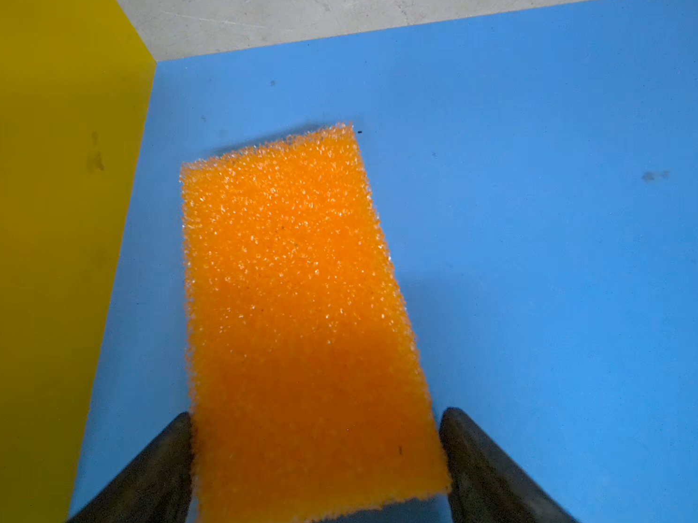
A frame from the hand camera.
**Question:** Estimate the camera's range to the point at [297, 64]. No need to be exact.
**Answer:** ~16 centimeters

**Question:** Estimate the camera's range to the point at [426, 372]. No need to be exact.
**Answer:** ~11 centimeters

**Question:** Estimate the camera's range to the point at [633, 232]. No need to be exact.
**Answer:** ~12 centimeters

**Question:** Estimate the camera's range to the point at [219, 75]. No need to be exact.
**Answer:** ~16 centimeters

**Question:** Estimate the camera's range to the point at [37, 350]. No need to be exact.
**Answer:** ~9 centimeters

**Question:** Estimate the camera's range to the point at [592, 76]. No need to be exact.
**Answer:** ~15 centimeters

